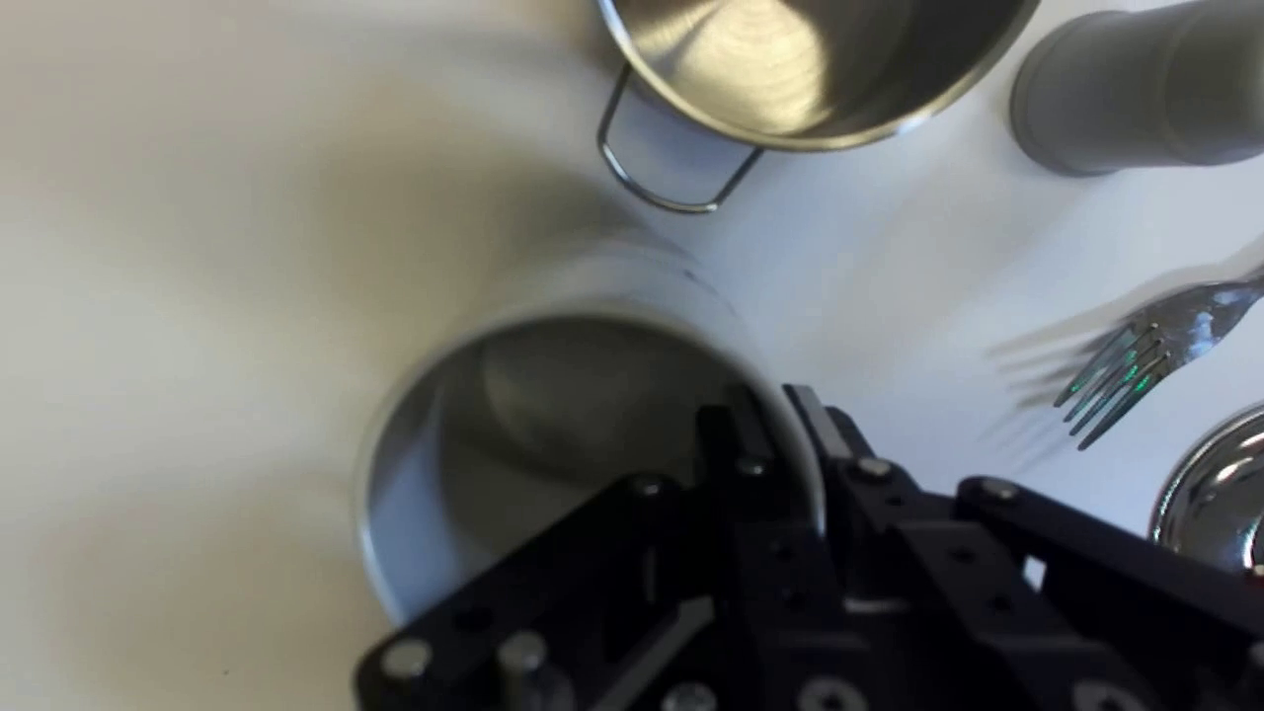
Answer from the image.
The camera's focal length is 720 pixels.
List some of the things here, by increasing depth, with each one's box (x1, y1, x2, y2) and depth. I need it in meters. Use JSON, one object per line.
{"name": "gray pepper mill", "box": [1010, 0, 1264, 176], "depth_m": 0.159}
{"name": "stainless steel pot", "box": [597, 0, 1039, 213], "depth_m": 0.216}
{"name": "metal fork", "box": [1054, 273, 1264, 450], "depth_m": 0.232}
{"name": "shiny metal bowl", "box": [1150, 403, 1264, 572], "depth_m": 0.243}

